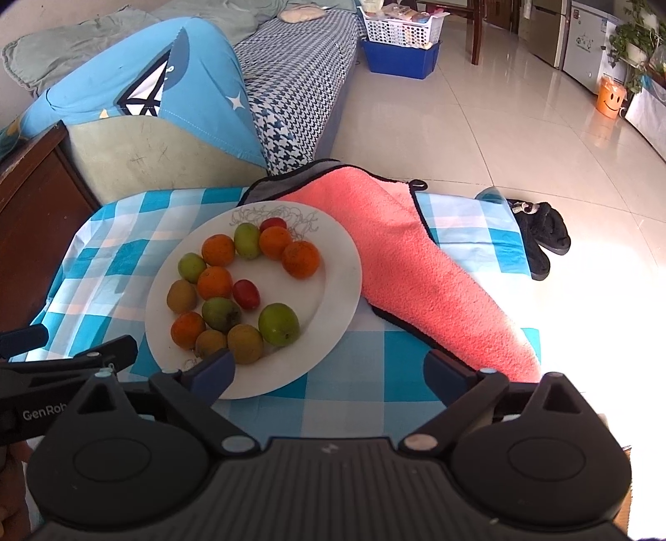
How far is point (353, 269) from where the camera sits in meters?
0.253

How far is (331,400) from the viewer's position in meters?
0.211

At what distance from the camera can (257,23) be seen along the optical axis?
3.218ft

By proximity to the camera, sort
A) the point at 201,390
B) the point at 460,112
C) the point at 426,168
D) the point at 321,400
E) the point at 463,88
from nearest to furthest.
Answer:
the point at 201,390
the point at 321,400
the point at 426,168
the point at 460,112
the point at 463,88

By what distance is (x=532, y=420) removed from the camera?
0.056m

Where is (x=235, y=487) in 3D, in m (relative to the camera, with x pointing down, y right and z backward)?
(0.036, -0.016, -0.043)

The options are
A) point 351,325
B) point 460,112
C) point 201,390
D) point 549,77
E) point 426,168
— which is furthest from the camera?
point 549,77

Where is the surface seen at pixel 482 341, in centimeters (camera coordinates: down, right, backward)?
(4.4, 10.8, -19.6)

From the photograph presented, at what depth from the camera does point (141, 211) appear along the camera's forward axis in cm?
38.3

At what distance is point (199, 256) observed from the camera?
10.79 inches

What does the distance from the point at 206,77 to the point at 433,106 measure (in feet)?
3.809

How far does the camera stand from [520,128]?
1.009m

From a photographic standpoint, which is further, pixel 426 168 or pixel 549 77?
pixel 549 77

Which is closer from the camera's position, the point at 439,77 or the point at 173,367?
the point at 173,367

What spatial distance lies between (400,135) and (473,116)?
394mm

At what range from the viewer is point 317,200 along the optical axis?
0.309 meters

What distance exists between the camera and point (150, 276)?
0.308 m

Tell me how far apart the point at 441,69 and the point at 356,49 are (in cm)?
54.9

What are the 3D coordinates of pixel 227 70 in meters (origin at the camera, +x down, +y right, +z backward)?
(-0.235, -0.113, -0.276)

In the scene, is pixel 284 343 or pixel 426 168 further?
pixel 426 168

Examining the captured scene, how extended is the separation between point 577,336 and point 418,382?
56.8 centimetres

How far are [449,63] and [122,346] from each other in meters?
2.166

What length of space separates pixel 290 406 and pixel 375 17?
1.707 m
